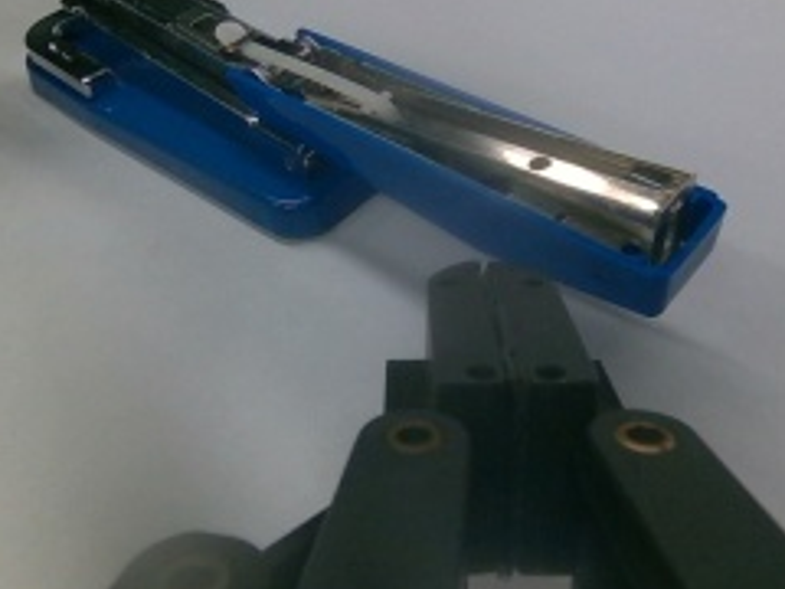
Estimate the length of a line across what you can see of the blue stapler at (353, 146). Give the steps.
Real size ≈ 4.3 cm
Endpoints: (317, 234), (387, 65)
Size in the image = √((387 − 317)² + (234 − 65)²) = 183 px
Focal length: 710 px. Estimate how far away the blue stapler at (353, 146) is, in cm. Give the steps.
Depth = focal length × real size / size in the image = 710 × 4.3 / 183 = 16.7 cm
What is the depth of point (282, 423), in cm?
14.1
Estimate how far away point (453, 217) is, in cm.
14.3
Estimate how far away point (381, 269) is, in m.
0.166
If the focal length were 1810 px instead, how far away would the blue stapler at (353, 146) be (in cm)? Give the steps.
Depth = focal length × real size / size in the image = 1810 × 4.3 / 183 = 42.5 cm
